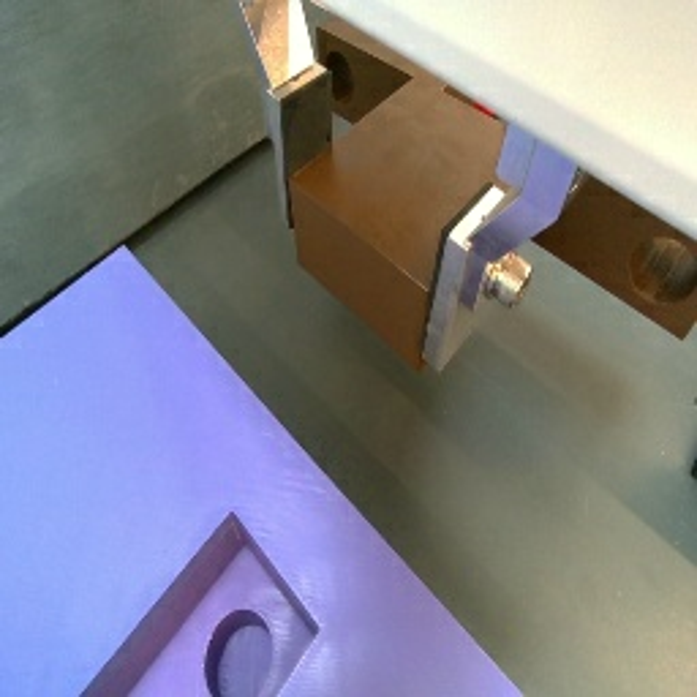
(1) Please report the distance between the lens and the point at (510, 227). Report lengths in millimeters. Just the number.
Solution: 105
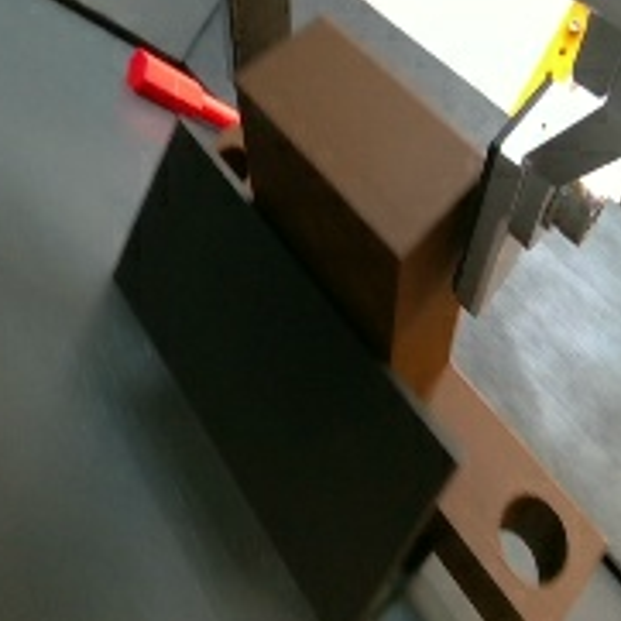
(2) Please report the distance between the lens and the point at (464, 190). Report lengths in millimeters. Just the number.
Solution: 117
